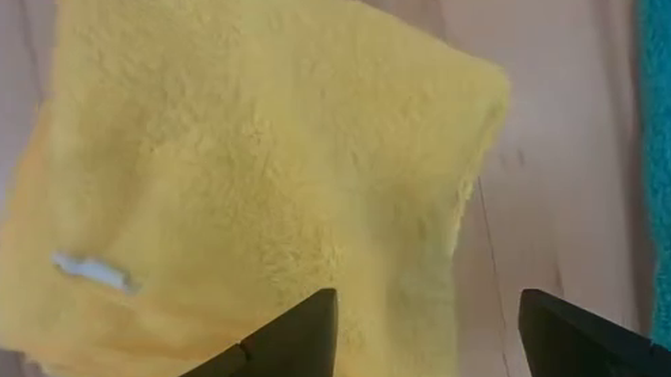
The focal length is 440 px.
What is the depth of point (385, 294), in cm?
13.8
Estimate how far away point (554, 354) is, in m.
0.088
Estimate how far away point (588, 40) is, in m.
0.146
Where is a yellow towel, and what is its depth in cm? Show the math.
Position in the image: (264, 136)
Edges: (25, 152), (450, 262)
Size in the image = √((450 - 25)² + (262 - 152)²) = 439 px
Physical size ≈ 15.3 cm
Distance = focal length · physical size / size in the image = 440 · 15.3 / 439 = 15.3 cm
